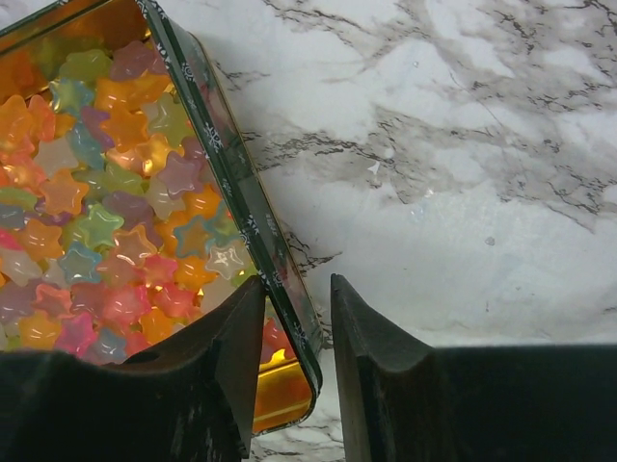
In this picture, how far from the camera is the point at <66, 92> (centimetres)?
16.7 cm
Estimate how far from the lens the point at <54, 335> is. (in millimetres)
189 mm
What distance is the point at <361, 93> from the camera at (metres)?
0.170 m
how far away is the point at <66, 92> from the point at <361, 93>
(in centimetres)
13.2 cm
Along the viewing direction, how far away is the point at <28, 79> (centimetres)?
16.3 cm
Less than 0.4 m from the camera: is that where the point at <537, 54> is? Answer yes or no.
yes
